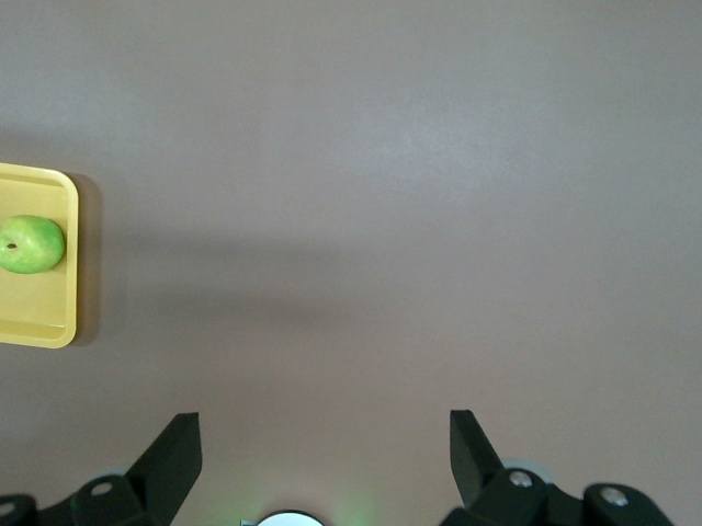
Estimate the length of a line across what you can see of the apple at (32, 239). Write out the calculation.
True size: about 7.8 cm
Edge pixels: (32, 216), (32, 273)
Size in the image = 273 - 216 = 57 px
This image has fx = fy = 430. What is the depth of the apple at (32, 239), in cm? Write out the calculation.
Depth = focal length * true size / size in the image = 430 * 7.8 / 57 = 58.8 cm
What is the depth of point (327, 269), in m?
0.630
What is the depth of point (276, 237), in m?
0.624
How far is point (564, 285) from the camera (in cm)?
62.8
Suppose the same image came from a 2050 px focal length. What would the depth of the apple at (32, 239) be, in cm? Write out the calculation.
Depth = focal length * true size / size in the image = 2050 * 7.8 / 57 = 280.5 cm
